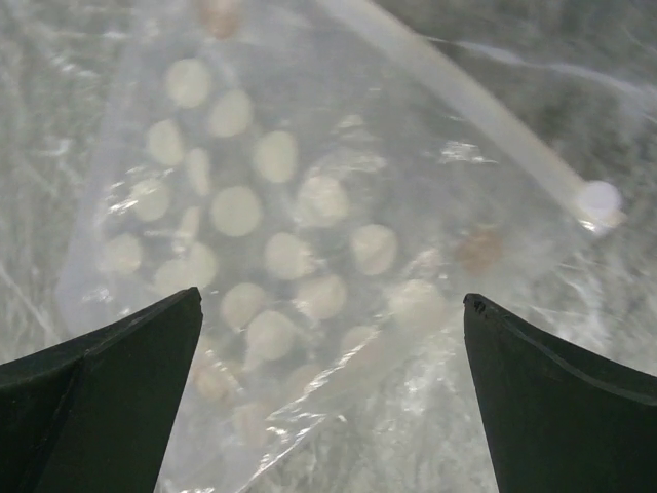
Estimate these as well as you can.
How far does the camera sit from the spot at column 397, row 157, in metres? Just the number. 0.233
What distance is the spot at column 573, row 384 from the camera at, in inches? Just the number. 2.9
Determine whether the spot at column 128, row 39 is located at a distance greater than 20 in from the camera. no
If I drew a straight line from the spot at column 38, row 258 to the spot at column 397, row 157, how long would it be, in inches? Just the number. 12.9
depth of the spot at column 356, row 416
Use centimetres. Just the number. 27.2
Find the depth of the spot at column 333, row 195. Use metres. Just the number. 0.253
